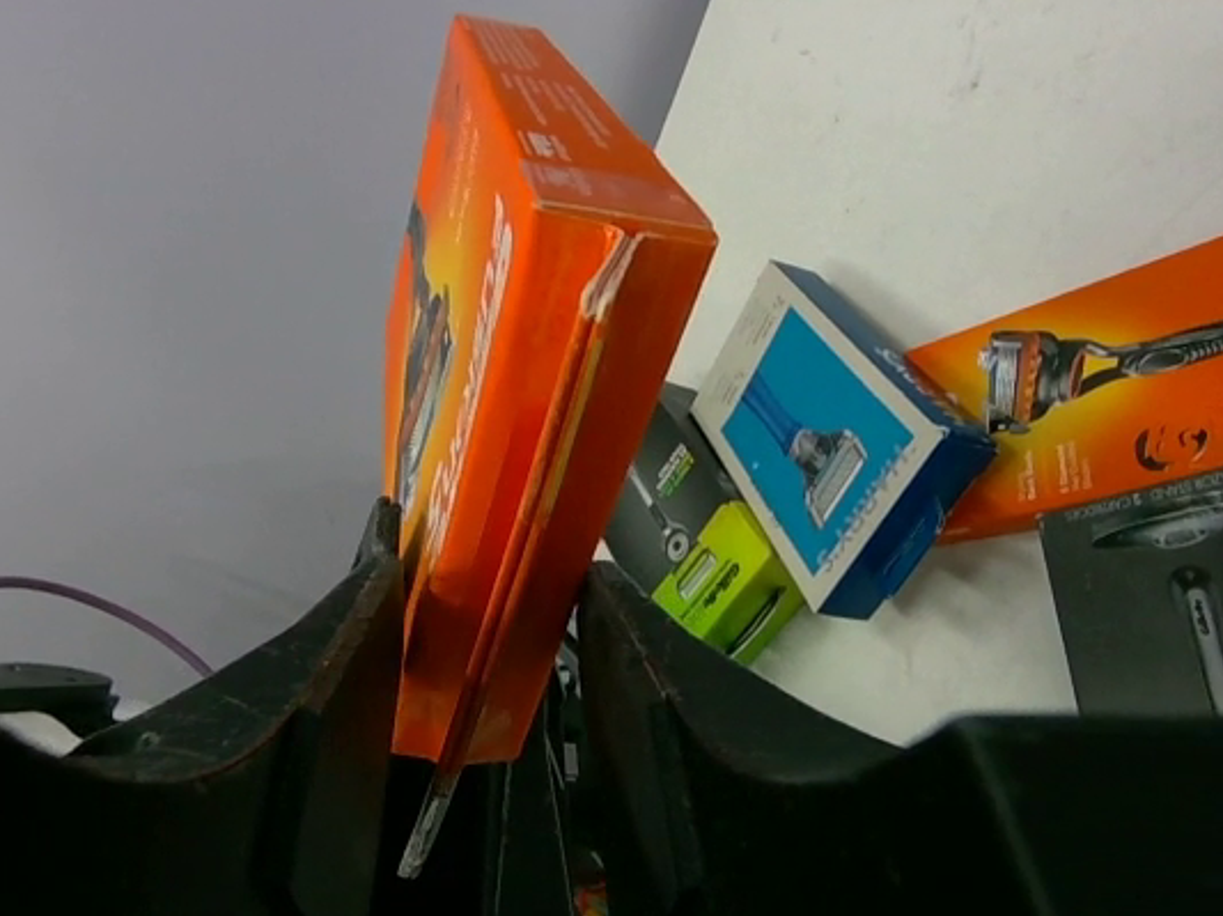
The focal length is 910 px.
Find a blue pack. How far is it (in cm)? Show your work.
Position in the image: (845, 451)
Endpoints: (755, 511), (900, 355)
Apparent size = sqrt((900 - 755)^2 + (511 - 355)^2) = 213 px
True size ≈ 11.4 cm
Depth = focal length * true size / apparent size = 910 * 11.4 / 213 = 48.7 cm
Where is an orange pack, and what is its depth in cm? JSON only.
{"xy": [554, 258], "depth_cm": 10.2}
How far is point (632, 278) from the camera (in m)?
0.102
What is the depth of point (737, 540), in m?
0.508
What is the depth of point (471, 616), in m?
0.134
